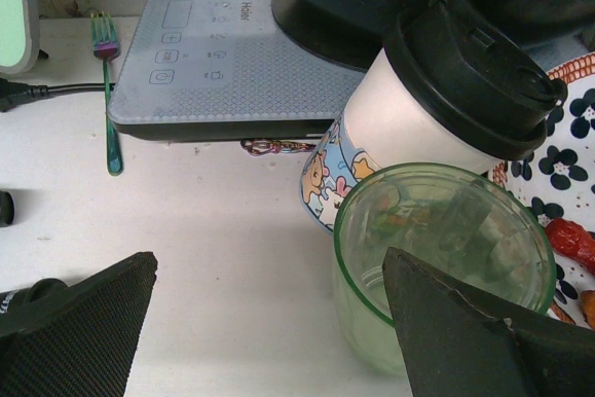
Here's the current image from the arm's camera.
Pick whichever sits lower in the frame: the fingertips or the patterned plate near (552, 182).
the fingertips
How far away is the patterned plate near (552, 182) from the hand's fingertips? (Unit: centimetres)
19.7 cm
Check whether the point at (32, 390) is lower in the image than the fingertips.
yes
